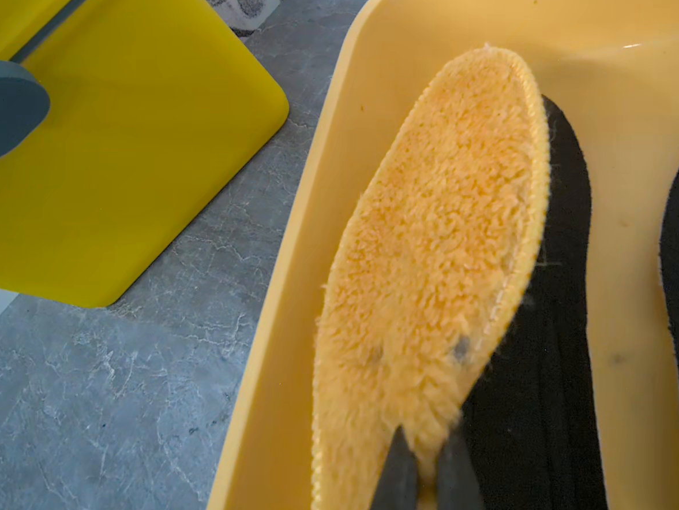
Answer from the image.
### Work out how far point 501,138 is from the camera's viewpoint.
Looks like 10.4 cm.

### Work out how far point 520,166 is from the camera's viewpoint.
Looks like 9.3 cm.

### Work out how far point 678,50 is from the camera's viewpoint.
Looks like 15.6 cm.

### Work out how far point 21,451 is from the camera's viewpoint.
Looks like 32.7 cm.

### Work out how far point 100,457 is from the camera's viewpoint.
Looks like 28.4 cm.

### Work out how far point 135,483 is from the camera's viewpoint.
Looks like 26.0 cm.

